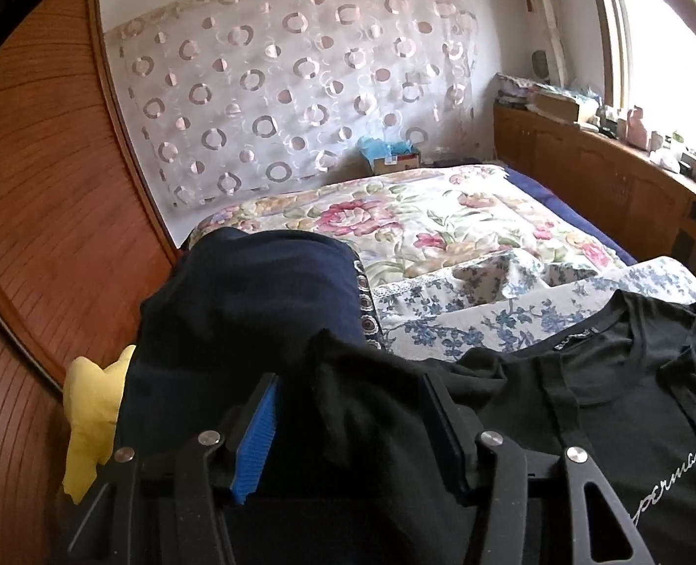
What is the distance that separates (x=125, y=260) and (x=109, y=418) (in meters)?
0.580

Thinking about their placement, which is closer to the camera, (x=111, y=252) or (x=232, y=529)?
(x=232, y=529)

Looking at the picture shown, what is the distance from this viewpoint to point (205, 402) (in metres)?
0.131

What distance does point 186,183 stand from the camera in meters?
1.649

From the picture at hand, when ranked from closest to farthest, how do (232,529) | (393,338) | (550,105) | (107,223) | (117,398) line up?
(232,529) < (393,338) < (117,398) < (107,223) < (550,105)

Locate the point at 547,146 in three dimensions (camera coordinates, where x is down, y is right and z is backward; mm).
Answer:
(-813, 1140, -1349)

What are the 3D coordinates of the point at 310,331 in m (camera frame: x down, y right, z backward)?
(0.022, -0.018, -0.138)

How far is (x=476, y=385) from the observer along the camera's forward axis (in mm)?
164

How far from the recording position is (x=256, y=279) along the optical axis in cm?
15.8

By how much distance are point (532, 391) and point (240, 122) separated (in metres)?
1.833

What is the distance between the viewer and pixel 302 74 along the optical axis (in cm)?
140.7

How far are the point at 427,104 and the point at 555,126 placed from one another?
0.791m

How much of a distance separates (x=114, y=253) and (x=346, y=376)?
0.814 meters

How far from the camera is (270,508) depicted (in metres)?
0.095

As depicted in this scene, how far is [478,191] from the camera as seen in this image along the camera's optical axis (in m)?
1.057

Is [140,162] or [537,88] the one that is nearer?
[537,88]

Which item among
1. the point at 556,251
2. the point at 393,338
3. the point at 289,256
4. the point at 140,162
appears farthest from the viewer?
the point at 140,162

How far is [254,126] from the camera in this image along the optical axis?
1.543 m

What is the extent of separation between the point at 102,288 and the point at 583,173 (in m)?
1.999

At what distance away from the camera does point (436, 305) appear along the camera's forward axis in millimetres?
613

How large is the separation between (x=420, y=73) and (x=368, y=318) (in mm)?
1879

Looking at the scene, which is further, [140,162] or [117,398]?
[140,162]

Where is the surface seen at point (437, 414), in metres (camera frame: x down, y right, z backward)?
(0.040, 0.027, -0.084)
